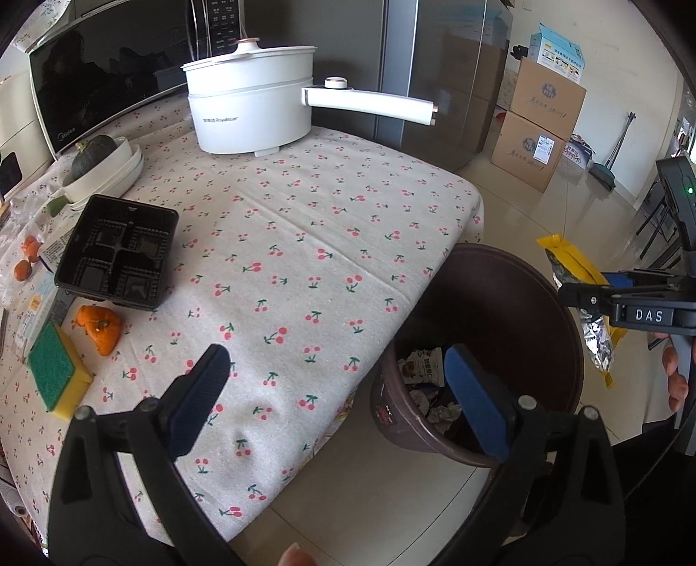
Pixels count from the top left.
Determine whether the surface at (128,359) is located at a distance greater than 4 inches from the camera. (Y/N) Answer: Y
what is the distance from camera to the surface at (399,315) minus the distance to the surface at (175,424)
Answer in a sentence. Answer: The additional distance from the camera to the surface at (399,315), beyond the surface at (175,424), is 5.8 inches.
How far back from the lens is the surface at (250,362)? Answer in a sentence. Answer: Looking through the camera, the surface at (250,362) is about 7.0 inches away.
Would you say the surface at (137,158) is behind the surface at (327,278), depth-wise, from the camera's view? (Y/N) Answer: Y
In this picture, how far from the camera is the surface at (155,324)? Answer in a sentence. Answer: The camera depth at the surface at (155,324) is 7.9 inches.
